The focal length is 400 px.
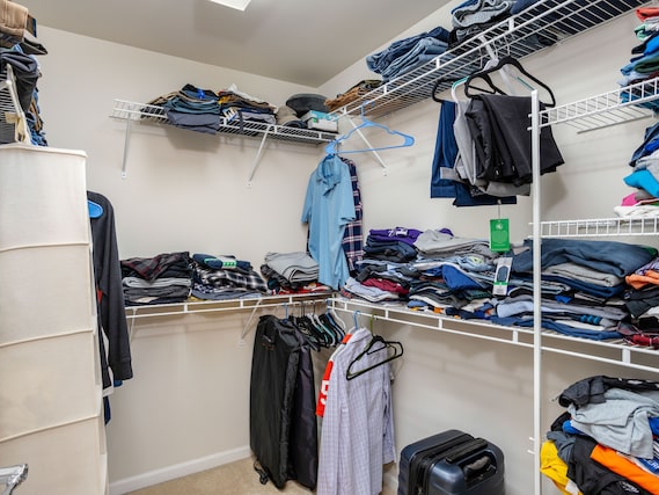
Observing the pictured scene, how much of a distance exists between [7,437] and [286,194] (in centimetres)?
206

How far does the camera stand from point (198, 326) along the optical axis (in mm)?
2458

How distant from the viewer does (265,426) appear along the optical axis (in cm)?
236

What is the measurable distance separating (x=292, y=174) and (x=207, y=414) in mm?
1683

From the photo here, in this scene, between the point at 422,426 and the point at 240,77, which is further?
the point at 240,77

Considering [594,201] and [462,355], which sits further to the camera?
[462,355]

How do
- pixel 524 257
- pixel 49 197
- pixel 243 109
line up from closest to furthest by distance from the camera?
pixel 49 197 → pixel 524 257 → pixel 243 109

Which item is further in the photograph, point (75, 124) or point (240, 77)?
point (240, 77)

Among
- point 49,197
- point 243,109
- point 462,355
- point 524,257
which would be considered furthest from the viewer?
point 243,109

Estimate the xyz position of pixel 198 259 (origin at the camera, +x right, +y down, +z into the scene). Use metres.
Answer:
(-0.78, 0.07, 2.36)

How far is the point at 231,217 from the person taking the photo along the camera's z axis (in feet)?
8.53

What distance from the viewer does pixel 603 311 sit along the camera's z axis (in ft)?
4.02

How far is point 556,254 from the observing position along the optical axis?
1.36m

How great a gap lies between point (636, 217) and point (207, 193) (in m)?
2.16

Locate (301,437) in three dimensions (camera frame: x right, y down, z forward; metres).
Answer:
(-0.15, 1.03, 2.17)

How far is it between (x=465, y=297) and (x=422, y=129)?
975mm

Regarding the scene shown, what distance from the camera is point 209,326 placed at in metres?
2.49

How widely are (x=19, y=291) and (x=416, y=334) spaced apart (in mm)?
1746

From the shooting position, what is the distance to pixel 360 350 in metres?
2.10

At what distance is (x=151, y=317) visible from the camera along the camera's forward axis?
2.31 m

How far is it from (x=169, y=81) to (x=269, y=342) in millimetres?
1696

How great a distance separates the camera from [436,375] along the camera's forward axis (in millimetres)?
2055

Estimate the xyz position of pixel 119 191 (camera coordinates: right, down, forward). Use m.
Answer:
(-1.20, -0.32, 2.26)
